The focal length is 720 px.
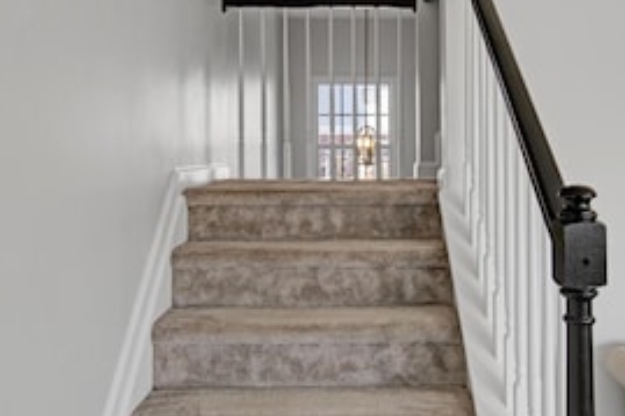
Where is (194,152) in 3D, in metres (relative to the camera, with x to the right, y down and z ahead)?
(-0.46, -0.22, 2.81)

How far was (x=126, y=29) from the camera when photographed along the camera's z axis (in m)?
1.88

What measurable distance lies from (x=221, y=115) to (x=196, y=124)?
633 mm

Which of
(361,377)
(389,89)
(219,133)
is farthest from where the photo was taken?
(389,89)

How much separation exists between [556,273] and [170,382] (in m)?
1.22

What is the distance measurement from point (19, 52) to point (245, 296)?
1.21 metres

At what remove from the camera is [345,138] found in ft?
28.6

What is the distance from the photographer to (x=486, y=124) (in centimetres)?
202

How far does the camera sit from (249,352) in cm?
206

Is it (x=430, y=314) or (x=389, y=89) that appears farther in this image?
(x=389, y=89)

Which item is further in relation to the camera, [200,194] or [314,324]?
[200,194]

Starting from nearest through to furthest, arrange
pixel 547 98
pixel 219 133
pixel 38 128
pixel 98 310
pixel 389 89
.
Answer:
pixel 38 128
pixel 98 310
pixel 547 98
pixel 219 133
pixel 389 89

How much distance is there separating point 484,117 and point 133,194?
3.28 feet

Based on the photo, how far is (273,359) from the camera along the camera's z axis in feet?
6.72

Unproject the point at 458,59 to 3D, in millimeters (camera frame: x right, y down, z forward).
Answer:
(511, -521, 2470)

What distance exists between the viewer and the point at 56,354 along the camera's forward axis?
145 cm

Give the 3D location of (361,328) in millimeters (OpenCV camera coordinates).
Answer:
(138, 330, 2037)

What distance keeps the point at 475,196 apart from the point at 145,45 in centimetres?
106

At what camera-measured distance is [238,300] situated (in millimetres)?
2305

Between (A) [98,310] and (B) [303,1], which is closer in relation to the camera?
(A) [98,310]

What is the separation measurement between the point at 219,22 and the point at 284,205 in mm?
1204

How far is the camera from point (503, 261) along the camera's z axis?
186 centimetres

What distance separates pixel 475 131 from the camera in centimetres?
214
